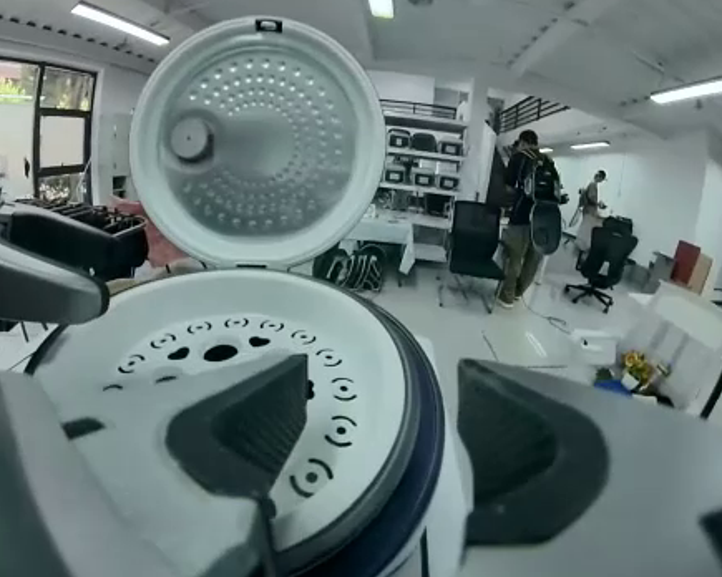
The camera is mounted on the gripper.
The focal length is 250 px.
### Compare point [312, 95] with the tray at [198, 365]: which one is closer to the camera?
the tray at [198, 365]

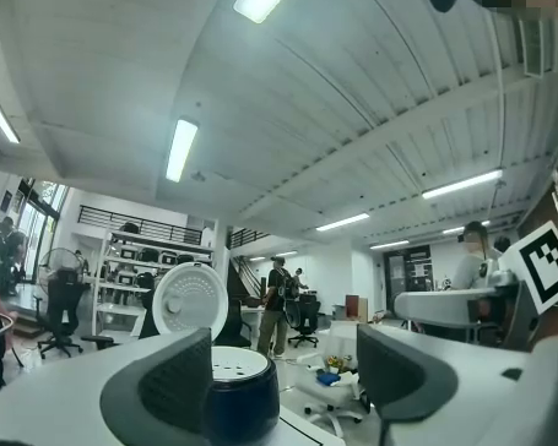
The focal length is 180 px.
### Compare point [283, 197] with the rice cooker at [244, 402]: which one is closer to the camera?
the rice cooker at [244, 402]

